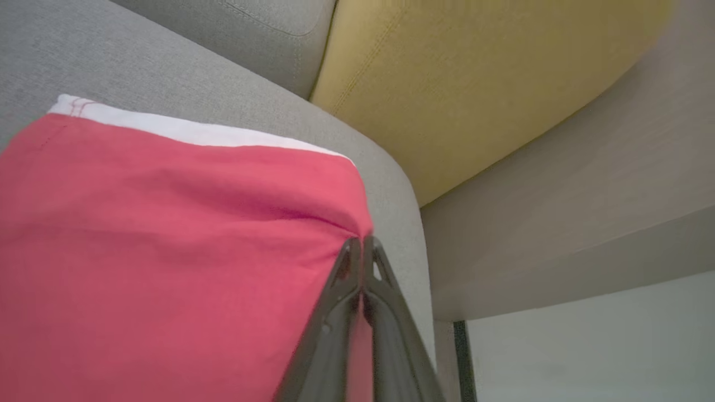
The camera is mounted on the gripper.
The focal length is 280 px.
**Q: distance between point column 594, row 24 and point column 505, row 160 (cm)?**
21.9 cm

**Say the depth of point column 656, row 331. Answer in cm.**
41.1 cm

**Give the depth of point column 594, row 24 relative to the camera. Answer in cm.**
27.0 cm

**Tell me the distance from the viewpoint to point column 637, row 89. Answer in cm.**
32.7 cm

**For this image, determine the depth of point column 489, row 203. Answer in cm.**
47.1 cm

**I need the actual distance from point column 489, row 203 to point column 403, row 159, not the on-screen one. Answer in cm.**
17.2 cm

**If you stretched a string from point column 637, row 89 straight to point column 656, row 331, how long would it be (cm)?**
37.2 cm

